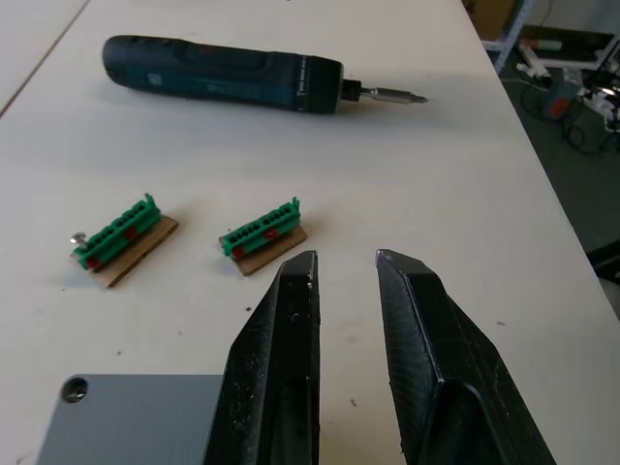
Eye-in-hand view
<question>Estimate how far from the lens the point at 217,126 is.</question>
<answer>approx. 0.278 m</answer>
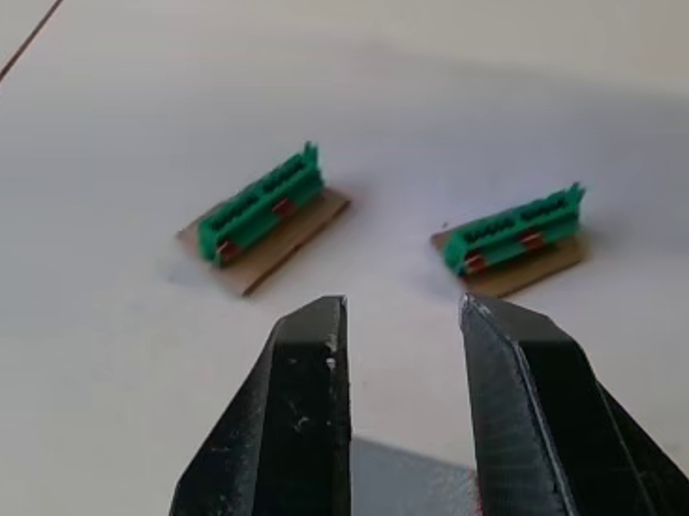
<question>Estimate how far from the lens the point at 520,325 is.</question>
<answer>approx. 0.084 m</answer>
